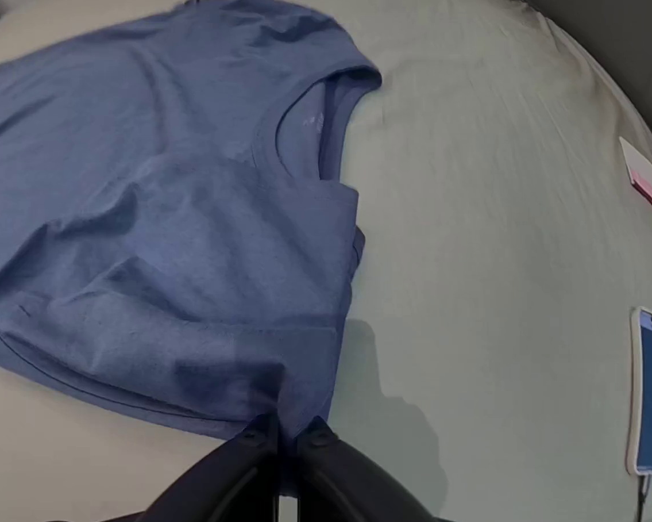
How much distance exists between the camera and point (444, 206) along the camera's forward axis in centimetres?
24.2

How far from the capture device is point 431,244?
0.737ft

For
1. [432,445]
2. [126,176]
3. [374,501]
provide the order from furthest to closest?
[126,176] > [432,445] > [374,501]

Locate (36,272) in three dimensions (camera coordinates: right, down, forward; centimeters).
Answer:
(-20.3, 0.5, 16.9)

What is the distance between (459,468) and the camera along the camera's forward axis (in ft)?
0.520

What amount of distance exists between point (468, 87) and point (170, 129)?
0.329 metres

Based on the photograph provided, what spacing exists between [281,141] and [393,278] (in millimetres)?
134

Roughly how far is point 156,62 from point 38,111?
150mm

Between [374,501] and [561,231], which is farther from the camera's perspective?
[561,231]

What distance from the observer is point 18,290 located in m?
0.160

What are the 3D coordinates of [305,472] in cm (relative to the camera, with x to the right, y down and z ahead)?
(-0.4, 5.6, 7.5)

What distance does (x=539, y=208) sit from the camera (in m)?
0.257

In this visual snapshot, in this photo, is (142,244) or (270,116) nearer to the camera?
(142,244)

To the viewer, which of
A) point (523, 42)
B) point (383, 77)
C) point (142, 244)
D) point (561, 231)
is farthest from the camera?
point (523, 42)

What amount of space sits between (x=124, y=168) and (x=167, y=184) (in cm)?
5.4

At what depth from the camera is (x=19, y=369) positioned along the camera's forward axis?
13.9 cm

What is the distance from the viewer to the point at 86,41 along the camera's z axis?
31.4 cm

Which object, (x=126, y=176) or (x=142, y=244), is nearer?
(x=142, y=244)

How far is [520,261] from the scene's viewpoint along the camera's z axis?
228mm

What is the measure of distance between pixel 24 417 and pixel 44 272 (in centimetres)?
10.2

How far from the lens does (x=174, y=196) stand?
0.663ft

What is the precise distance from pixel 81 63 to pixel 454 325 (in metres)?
0.500

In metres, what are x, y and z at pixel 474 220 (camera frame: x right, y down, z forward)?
(0.117, -0.032, 0.240)
